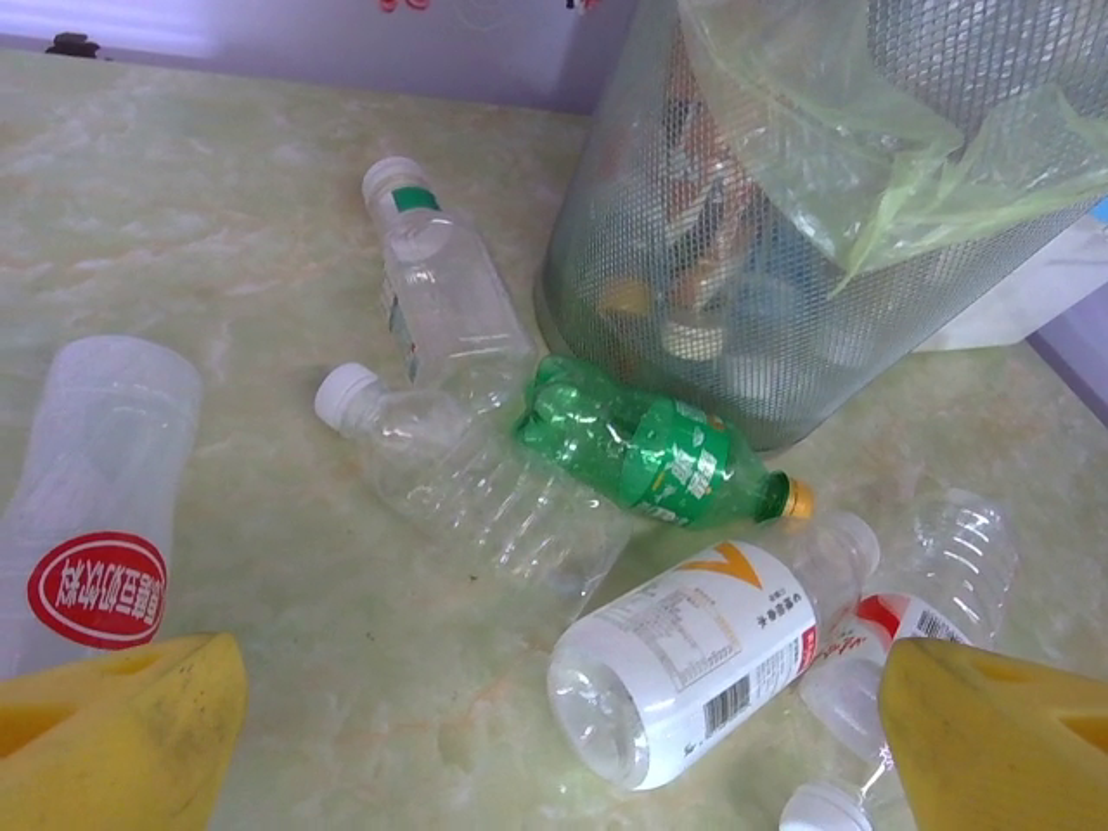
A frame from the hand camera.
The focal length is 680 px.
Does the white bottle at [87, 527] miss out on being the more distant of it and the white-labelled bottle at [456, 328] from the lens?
yes

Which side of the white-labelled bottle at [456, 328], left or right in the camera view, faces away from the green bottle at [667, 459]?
left

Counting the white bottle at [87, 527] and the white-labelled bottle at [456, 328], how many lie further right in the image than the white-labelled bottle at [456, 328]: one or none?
none

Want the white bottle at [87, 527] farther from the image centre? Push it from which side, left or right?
right

